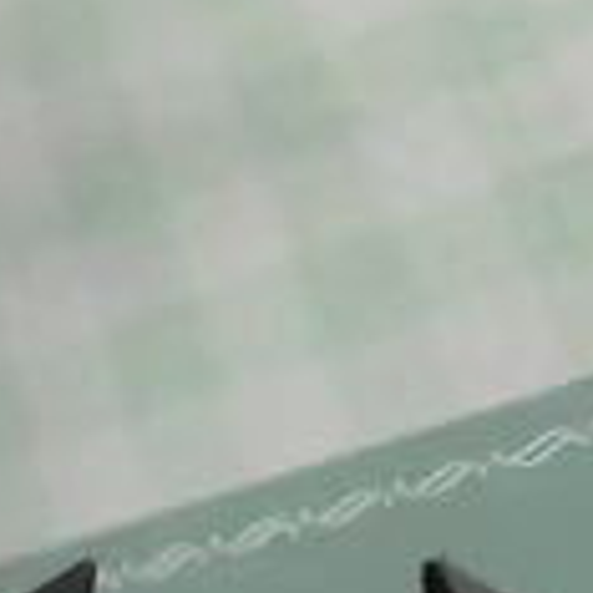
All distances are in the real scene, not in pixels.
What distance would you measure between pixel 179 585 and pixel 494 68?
224 mm

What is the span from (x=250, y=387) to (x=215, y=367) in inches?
0.64

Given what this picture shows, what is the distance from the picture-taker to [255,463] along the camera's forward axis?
421mm

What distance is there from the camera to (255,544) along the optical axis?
0.413 m

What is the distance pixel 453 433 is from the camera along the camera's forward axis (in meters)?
0.407

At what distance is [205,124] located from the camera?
465mm

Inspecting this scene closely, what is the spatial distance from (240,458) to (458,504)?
0.264 ft

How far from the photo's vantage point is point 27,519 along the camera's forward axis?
1.430 feet

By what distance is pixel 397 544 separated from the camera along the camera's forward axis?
0.401m

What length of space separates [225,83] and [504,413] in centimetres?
17.2

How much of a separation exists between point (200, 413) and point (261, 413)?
0.077ft

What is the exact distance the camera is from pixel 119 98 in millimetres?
478

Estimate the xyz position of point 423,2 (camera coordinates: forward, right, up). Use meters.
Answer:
(0.455, 0.048, 0.112)

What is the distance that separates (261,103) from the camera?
0.461m

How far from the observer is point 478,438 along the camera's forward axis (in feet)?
1.329

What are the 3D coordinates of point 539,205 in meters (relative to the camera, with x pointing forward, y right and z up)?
(0.424, 0.087, 0.033)

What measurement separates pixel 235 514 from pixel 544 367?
0.400 ft

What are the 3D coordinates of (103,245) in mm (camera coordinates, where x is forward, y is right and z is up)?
(460, -76, 20)
